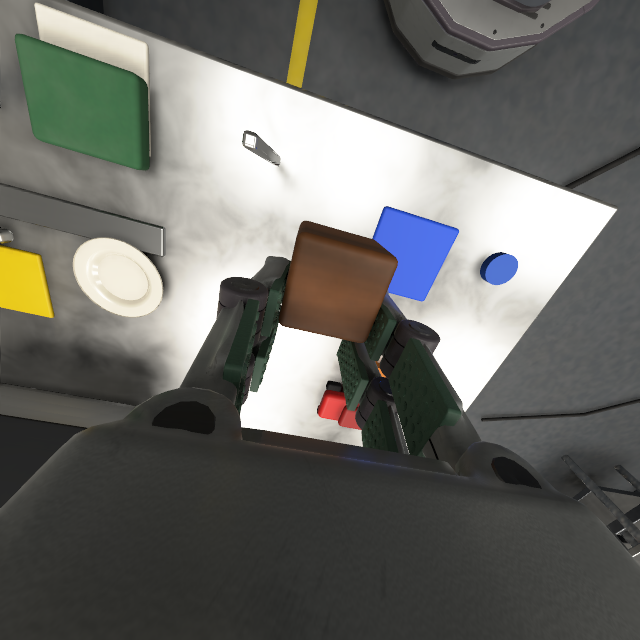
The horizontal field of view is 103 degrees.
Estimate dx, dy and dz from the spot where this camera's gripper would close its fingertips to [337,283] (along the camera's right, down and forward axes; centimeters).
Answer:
(0.8, -1.8, -3.2)

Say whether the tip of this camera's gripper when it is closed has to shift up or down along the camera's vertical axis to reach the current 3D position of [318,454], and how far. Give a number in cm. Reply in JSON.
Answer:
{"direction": "down", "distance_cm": 1.6}

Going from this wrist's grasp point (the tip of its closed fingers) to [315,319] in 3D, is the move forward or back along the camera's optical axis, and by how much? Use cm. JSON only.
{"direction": "back", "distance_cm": 2.5}

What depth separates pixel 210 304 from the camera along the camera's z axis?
0.34 metres

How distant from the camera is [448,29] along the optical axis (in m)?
0.60

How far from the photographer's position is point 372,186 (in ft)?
0.93

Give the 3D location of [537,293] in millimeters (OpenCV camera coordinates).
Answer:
(301, -37, 348)

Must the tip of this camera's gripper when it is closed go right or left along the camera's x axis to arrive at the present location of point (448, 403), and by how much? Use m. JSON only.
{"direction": "right", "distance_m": 0.032}

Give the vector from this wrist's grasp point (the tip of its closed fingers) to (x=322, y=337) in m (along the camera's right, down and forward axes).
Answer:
(0.005, 0.022, 0.244)

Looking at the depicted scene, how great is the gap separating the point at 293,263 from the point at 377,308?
0.04 meters

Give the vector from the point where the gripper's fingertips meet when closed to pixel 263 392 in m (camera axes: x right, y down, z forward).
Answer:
(-0.093, 0.117, 0.291)

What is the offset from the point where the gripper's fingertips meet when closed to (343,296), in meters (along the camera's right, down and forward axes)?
(0.011, -0.013, -0.029)

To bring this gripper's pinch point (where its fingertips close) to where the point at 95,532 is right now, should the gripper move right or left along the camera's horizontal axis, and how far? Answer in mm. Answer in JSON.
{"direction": "left", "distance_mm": 19}

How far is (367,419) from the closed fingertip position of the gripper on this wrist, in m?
0.05

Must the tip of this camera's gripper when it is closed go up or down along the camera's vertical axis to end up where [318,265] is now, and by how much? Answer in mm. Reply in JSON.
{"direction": "up", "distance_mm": 24}

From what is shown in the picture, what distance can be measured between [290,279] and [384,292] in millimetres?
37

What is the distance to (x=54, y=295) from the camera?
0.33 m

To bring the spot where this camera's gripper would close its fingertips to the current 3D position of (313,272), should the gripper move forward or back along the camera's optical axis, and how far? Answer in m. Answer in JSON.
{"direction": "back", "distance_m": 0.034}

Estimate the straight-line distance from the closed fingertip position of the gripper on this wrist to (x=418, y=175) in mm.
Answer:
248

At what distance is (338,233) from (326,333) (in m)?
0.04
